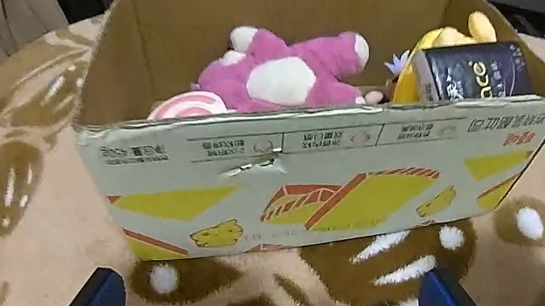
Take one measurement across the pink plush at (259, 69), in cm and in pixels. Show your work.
Actual size ≈ 9.6 cm
Edge pixels: (207, 67), (351, 75)
Size in pixels = √((351 − 207)² + (75 − 67)²) = 144 px
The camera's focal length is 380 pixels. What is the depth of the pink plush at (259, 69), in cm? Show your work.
Distance = focal length × actual size ÷ size in pixels = 380 × 9.6 ÷ 144 = 25.3 cm
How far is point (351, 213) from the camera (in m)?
0.199
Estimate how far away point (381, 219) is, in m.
0.211
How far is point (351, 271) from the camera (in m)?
0.220
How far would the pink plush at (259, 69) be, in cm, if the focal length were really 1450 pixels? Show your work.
Distance = focal length × actual size ÷ size in pixels = 1450 × 9.6 ÷ 144 = 96.7 cm
